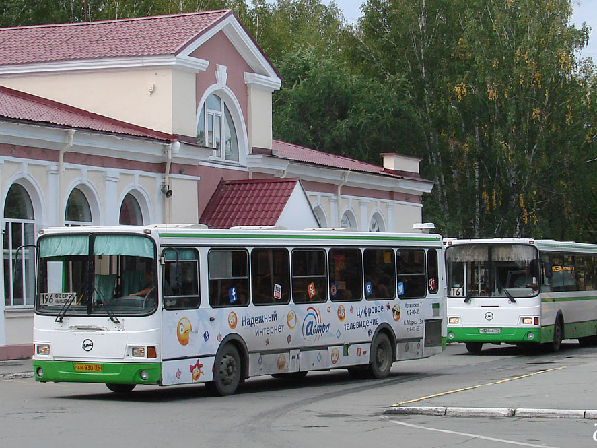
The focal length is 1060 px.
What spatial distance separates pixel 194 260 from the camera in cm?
1534

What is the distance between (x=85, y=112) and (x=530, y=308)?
13309mm

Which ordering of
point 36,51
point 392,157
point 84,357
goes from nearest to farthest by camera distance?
point 84,357 → point 36,51 → point 392,157

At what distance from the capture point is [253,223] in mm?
28770

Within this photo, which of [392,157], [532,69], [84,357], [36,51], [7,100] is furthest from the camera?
[532,69]

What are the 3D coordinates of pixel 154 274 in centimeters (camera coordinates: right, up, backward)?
(-201, -70, -1479)

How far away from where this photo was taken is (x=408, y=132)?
57.4m

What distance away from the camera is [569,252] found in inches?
1022

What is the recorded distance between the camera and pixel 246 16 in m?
68.5

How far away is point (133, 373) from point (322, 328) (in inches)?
161

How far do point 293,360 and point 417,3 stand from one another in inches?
1752

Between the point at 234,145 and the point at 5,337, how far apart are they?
36.4ft

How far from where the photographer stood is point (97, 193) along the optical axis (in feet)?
84.3

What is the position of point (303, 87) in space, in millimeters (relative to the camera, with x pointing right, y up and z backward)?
(254, 7340, -56815)

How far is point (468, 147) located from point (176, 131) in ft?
97.0

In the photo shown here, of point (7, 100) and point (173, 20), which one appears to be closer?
point (7, 100)

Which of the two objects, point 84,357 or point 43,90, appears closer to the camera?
point 84,357

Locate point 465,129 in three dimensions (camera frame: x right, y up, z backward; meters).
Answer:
(8.94, 5.05, -56.51)

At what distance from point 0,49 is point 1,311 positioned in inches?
474

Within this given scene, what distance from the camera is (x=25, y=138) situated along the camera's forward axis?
76.0ft

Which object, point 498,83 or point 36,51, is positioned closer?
point 36,51

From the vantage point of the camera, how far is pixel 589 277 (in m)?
27.5

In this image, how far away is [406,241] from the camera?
19692 mm
